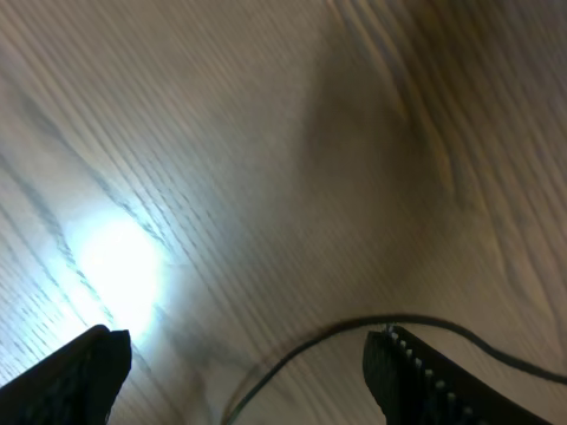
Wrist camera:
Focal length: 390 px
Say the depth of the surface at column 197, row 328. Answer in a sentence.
As far as I can tell, the surface at column 197, row 328 is 27.8 centimeters from the camera.
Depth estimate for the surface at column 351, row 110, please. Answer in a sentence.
The surface at column 351, row 110 has a depth from the camera of 26.2 centimeters.
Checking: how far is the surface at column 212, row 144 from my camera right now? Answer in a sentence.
Along the camera's viewing axis, the surface at column 212, row 144 is 25.6 centimeters out.
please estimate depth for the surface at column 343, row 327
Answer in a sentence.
The depth at the surface at column 343, row 327 is 29.0 centimeters.
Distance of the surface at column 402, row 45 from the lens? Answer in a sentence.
From the lens, the surface at column 402, row 45 is about 25.8 centimeters away.
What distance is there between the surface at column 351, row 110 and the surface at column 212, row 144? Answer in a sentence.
The real-world distance between the surface at column 351, row 110 and the surface at column 212, row 144 is approximately 9.6 centimeters.
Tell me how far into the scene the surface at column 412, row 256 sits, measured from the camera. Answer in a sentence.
The z-distance from the camera to the surface at column 412, row 256 is 28.5 centimeters.
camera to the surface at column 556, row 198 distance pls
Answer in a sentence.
Measured from the camera, the surface at column 556, row 198 is 28.9 centimeters away.
